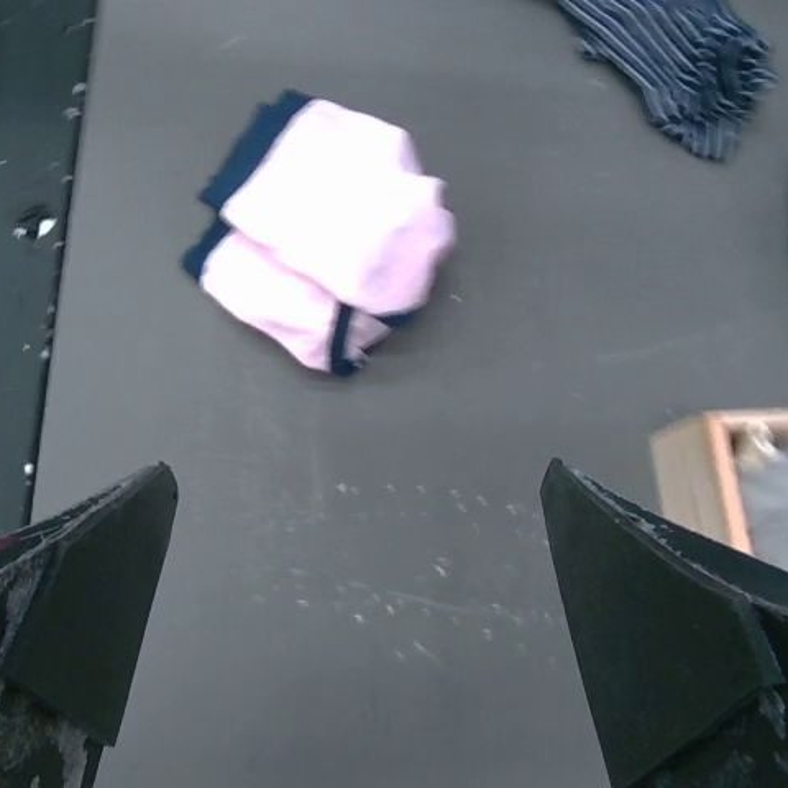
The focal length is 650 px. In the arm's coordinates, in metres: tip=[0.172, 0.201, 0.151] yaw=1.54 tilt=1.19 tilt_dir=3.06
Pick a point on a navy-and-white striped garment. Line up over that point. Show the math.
Navy-and-white striped garment: pixel (693, 58)
Going straight down, the gripper lands at: (319, 544)
Error right in the picture ≈ 0.200 m
Error up in the picture ≈ 0.270 m
Picture right, in the arm's axes = (cos(yaw), sin(yaw)) = (cos(1.54), sin(1.54)) = (0.031, 1.000)
Picture up, in the arm's axes = (-sin(yaw), cos(yaw)) = (-1.000, 0.031)
Move = error right × picture right + error up × picture up = 0.200 × (0.031, 1.000) + 0.270 × (-1.000, 0.031) = (-0.264, 0.208) m
New position = tip + move = (0.172, 0.201) + (-0.264, 0.208) = (-0.092, 0.409) m
Distance to move = √((-0.264)² + 0.208²) = 0.336 m
Lined up already (within 0.02 m)? 0.336 ≥ 0.02, so no
